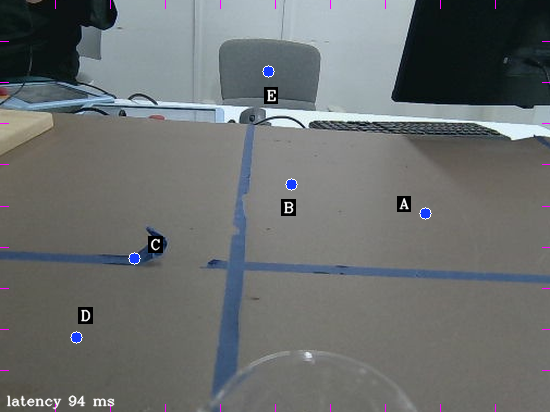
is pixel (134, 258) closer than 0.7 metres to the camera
yep
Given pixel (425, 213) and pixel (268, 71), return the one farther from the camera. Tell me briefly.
That's pixel (268, 71).
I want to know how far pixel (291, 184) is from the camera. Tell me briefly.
0.469 metres from the camera.
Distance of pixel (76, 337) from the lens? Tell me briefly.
About 0.238 metres from the camera.
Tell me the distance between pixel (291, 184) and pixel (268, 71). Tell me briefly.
It's about 1.775 metres.
